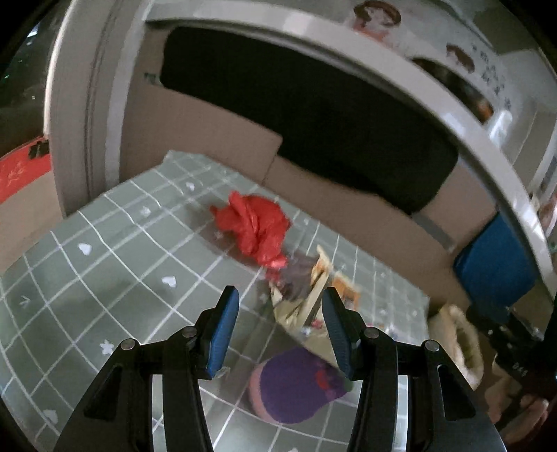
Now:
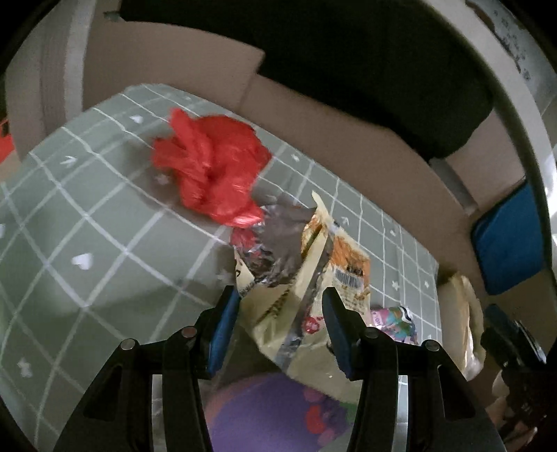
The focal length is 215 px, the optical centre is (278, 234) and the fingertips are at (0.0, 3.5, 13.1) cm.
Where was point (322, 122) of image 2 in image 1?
[325, 192]
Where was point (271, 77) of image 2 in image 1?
[287, 157]
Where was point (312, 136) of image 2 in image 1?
[318, 204]
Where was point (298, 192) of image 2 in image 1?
[308, 247]
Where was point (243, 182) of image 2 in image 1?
[276, 241]
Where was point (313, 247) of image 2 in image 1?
[318, 282]
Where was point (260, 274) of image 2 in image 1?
[285, 295]
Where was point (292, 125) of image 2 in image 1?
[303, 195]
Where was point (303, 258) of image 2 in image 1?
[311, 288]
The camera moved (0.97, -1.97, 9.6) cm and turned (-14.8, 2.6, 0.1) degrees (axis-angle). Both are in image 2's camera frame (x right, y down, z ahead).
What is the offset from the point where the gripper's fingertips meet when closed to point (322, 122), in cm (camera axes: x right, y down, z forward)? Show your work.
In image 1: (325, 192)
Lens distortion: too large to triangulate
Estimated depth ~ 26.2 cm
Right of the camera ~ 6.0 cm
Down from the camera ~ -15.4 cm
Offset = (right, down, depth) - fingertips = (6.0, -15.4, 26.2) - (0.0, 3.5, 13.1) = (6.0, -18.9, 13.1) cm
Is that point where the fingertips would close? no
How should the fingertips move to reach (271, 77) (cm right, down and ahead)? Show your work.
In image 1: (287, 157)
Lens distortion: too large to triangulate
Estimated depth ~ 22.9 cm
Right of the camera ~ -1.0 cm
Down from the camera ~ -21.0 cm
Offset = (right, down, depth) - fingertips = (-1.0, -21.0, 22.9) - (0.0, 3.5, 13.1) = (-1.0, -24.5, 9.8) cm
Is that point where the fingertips would close? no
